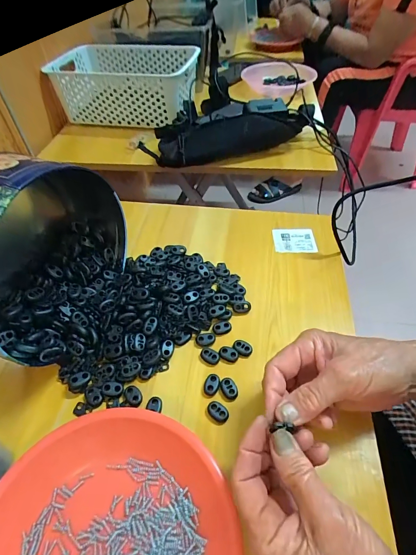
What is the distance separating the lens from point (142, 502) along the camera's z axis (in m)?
0.256

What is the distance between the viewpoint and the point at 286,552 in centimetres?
18.9

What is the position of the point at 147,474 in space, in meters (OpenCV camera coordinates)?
(-0.052, 0.169, 0.270)

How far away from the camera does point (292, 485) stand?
212mm

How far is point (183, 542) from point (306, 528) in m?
0.102

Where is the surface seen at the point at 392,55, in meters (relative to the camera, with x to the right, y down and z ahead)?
(0.604, -0.728, 1.026)

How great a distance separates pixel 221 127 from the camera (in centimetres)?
57.6

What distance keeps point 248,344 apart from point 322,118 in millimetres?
1130

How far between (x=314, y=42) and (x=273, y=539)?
4.173ft

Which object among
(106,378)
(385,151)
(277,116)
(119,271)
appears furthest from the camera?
(385,151)

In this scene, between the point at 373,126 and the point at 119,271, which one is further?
the point at 373,126

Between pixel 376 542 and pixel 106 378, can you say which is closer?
pixel 376 542

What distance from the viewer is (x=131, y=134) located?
73.0 centimetres

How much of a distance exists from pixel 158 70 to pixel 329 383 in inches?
33.29

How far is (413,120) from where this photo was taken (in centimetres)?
133.4

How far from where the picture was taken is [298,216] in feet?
1.643

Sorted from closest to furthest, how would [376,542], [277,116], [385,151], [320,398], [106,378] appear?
[376,542]
[320,398]
[106,378]
[277,116]
[385,151]

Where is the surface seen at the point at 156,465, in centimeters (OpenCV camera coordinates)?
(-4.5, 16.4, 27.4)

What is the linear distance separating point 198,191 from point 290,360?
2.162 ft

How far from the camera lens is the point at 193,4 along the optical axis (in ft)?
3.133

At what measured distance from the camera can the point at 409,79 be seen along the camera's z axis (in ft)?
3.485

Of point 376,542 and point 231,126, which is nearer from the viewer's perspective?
point 376,542

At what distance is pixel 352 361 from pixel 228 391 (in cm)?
12.6
